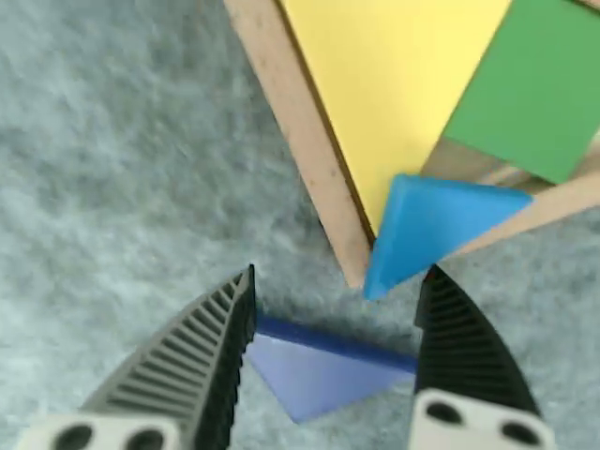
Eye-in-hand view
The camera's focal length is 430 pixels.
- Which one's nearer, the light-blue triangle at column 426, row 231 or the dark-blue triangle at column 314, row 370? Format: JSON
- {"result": "light-blue triangle"}
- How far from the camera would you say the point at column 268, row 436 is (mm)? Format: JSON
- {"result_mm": 152}
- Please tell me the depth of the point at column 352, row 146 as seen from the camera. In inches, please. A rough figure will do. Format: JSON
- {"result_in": 4}
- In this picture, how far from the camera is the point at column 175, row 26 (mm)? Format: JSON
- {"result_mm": 94}
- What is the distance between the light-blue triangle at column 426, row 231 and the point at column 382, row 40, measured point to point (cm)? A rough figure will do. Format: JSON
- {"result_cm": 4}
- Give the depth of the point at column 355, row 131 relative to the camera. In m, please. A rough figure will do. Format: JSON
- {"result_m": 0.10}
